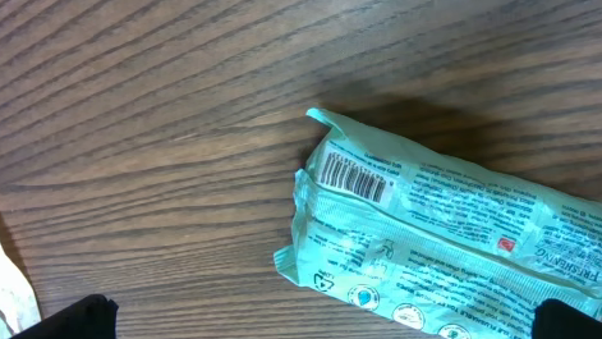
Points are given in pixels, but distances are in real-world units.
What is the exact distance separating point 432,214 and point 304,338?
114mm

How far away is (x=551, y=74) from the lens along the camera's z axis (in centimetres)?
14.0

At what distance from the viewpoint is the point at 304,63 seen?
16.6 cm

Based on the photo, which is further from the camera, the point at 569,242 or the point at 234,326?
the point at 234,326

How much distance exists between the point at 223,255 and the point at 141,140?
6.8 cm

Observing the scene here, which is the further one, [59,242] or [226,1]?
[59,242]

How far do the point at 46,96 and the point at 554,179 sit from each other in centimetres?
23.1

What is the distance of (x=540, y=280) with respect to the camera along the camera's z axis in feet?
0.43

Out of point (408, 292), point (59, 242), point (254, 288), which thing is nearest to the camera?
point (408, 292)

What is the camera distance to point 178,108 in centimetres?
19.0

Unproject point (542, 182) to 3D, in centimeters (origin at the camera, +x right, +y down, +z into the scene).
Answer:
(9.4, 0.5, 15.4)

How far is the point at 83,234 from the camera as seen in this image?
236 mm

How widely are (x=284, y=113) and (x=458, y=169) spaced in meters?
0.07

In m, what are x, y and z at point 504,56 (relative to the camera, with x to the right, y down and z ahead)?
(0.073, -0.041, 0.143)

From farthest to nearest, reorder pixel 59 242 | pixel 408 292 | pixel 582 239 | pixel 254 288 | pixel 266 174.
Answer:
pixel 59 242 > pixel 254 288 > pixel 266 174 > pixel 408 292 > pixel 582 239

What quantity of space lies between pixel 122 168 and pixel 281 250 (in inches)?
3.57

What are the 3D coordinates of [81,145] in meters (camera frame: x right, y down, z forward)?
(-0.108, -0.012, 0.214)

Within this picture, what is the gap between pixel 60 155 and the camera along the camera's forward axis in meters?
0.22

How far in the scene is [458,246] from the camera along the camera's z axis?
13.9cm

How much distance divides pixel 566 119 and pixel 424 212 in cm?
6.4

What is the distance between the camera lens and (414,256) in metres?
0.14

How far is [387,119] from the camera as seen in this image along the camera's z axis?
6.44 inches

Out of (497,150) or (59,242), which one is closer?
(497,150)
